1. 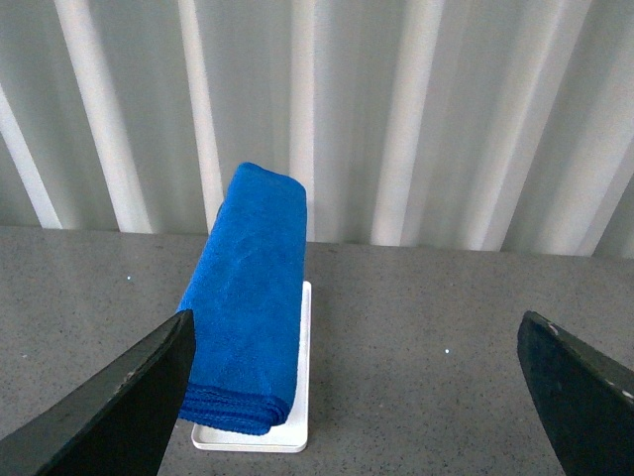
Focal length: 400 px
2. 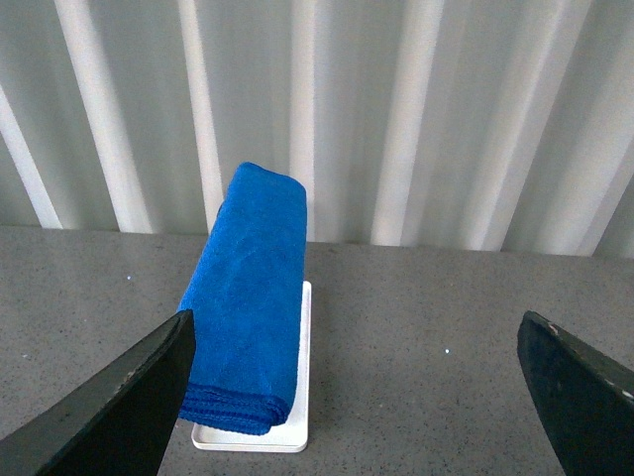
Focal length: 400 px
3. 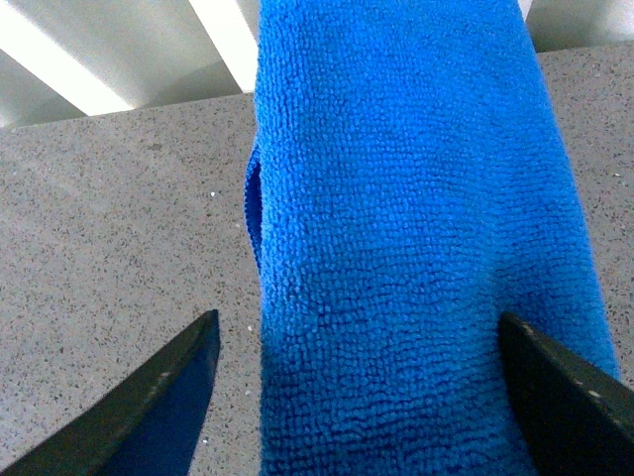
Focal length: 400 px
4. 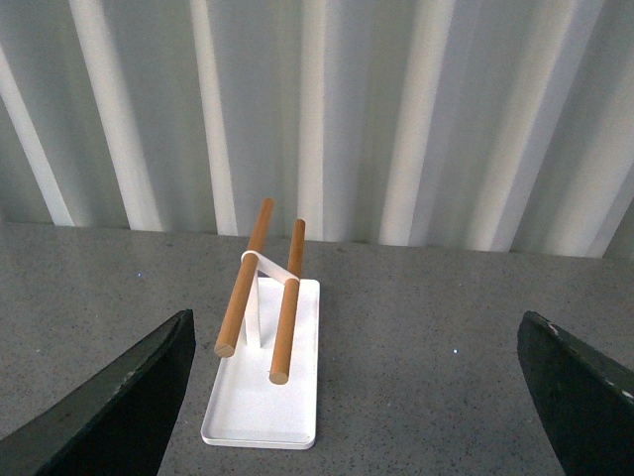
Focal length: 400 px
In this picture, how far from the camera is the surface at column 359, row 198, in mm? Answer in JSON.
{"result_mm": 670}
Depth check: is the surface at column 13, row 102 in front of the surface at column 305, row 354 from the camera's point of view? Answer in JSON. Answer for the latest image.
{"result": false}
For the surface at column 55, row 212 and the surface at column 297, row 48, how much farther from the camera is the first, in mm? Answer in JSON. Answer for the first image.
{"result_mm": 134}
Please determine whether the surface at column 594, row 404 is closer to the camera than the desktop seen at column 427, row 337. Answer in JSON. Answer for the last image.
{"result": true}
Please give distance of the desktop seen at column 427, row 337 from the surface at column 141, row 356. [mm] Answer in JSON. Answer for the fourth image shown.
{"result_mm": 461}
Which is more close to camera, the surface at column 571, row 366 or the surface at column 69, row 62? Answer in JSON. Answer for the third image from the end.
{"result": "surface at column 571, row 366"}
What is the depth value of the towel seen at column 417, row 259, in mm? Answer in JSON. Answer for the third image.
{"result_mm": 92}
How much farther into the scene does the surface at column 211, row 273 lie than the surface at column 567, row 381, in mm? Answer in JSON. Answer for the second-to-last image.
{"result_mm": 204}
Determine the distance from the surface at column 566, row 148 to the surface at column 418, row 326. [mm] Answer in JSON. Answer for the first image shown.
{"result_mm": 374}
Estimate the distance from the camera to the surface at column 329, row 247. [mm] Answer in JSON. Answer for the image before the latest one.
{"result_mm": 89}
